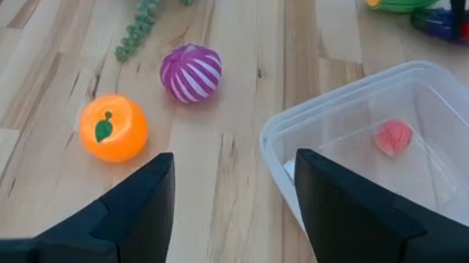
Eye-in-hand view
Sideways distance, fingertips to the striped ball at 191,63? Tell me briefly.
Best guess: 17 mm left.
To get my fingers lined up with the small pink-red bumpy toy fruit at 394,134, which way and how far do I move sideways? Tell me briefly.
Something like 151 mm right.
right of the claw: the toy orange at 113,123? Write 1 for yes and 0 for no.
0
Distance from the jaw tips to the striped ball at 191,63 along the approach axis? Tell me briefly.
Roughly 206 mm.
